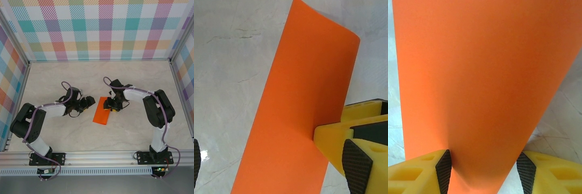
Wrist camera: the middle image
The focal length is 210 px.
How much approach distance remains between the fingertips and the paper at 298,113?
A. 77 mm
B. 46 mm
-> A
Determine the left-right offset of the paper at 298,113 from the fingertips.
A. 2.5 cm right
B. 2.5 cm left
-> A
